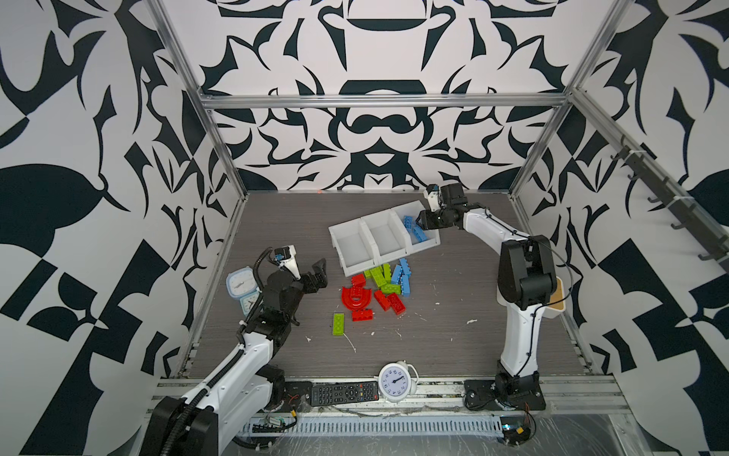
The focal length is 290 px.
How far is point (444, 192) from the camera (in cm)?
86.2
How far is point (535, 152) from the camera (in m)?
1.11
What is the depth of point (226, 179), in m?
1.17
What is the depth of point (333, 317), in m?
0.89
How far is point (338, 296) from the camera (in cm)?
94.1
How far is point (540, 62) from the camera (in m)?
0.88
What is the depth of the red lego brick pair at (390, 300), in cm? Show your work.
Endpoints: (377, 288), (402, 313)
True size: about 10.8 cm
Size in the image = sqrt((402 - 377)^2 + (313 - 288)^2) = 35 px
Distance from the camera = focal length * true size / size in the image = 290 * 10.8 / 35 = 89.5 cm
